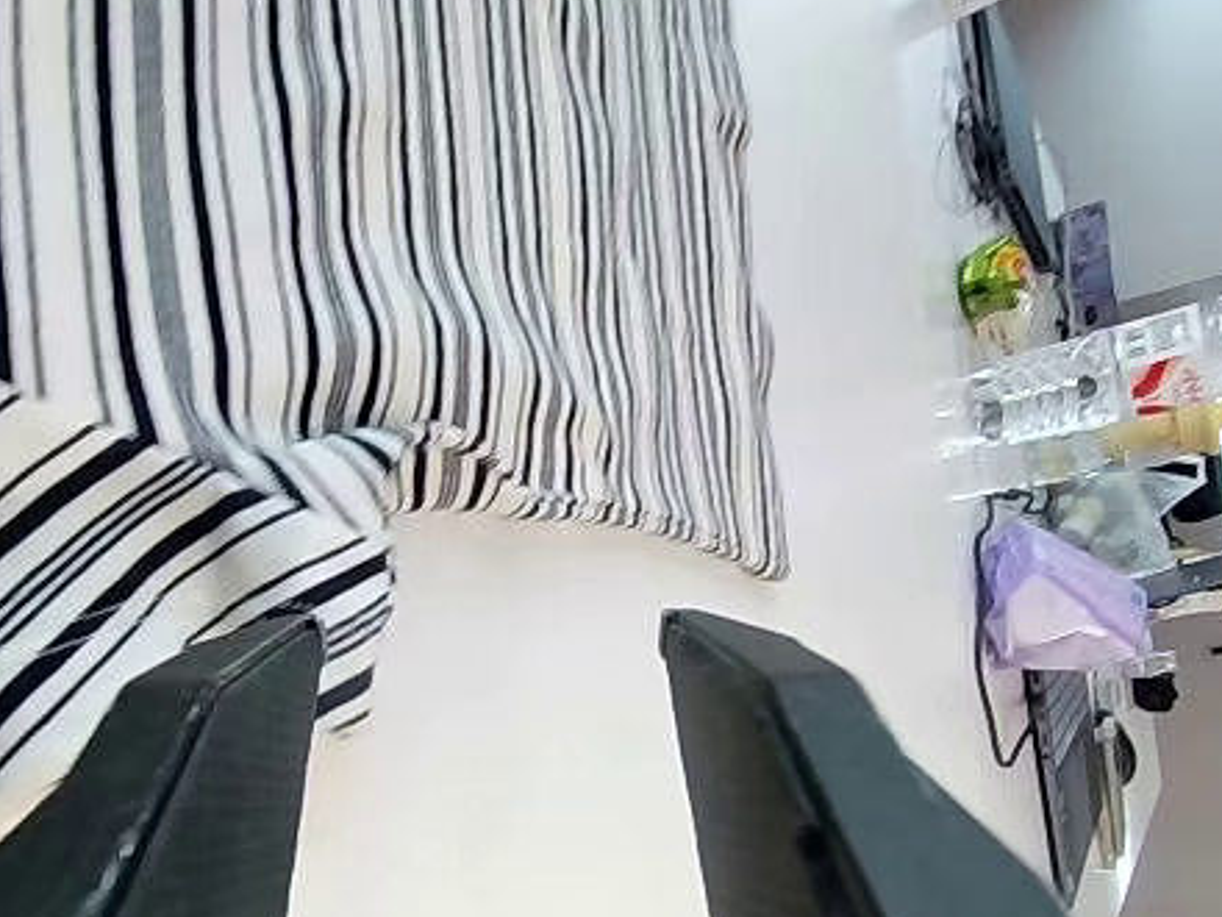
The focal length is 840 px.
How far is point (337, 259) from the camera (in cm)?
17.9
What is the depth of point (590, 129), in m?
0.267
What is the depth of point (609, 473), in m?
0.252
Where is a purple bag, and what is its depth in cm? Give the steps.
Pixel: (1067, 609)
Edge pixels: (987, 594), (1145, 594)
Size in pixels = 1145 − 987 = 158 px
True size ≈ 12.2 cm
Distance from the camera = focal length × true size / size in pixels = 840 × 12.2 / 158 = 64.9 cm
